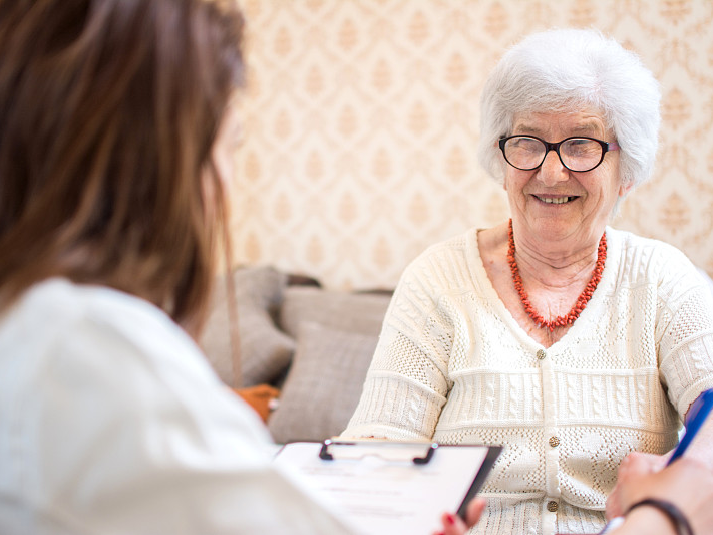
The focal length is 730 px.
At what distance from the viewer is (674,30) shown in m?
2.50

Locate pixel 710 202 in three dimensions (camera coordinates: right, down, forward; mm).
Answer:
(1216, -224, 2500)

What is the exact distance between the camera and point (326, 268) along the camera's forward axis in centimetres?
300

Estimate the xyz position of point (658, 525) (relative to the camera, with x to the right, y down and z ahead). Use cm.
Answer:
(33, 28, 80)

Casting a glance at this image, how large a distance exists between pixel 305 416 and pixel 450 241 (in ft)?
2.97

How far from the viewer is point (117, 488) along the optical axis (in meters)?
0.52

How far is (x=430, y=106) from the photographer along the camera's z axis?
2770 millimetres

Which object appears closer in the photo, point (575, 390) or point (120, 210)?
point (120, 210)

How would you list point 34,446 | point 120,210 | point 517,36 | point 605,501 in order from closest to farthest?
1. point 34,446
2. point 120,210
3. point 605,501
4. point 517,36

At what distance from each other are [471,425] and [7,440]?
97cm

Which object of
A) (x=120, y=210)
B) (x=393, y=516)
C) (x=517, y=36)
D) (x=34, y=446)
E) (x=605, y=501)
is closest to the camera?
(x=34, y=446)

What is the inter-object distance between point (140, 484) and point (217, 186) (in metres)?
0.30

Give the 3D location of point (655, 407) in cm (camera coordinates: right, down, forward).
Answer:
(56, 26, 136)

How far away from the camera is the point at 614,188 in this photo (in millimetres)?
1506

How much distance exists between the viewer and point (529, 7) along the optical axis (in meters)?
2.64

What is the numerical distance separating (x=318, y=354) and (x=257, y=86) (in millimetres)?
1253

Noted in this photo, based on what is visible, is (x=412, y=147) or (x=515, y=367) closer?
(x=515, y=367)

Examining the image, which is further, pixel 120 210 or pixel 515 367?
pixel 515 367

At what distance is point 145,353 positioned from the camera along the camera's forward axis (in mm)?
542

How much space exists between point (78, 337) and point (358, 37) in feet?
8.27

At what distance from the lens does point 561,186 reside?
1.46 m

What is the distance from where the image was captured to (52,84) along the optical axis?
2.03 feet

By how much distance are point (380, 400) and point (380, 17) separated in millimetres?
1884
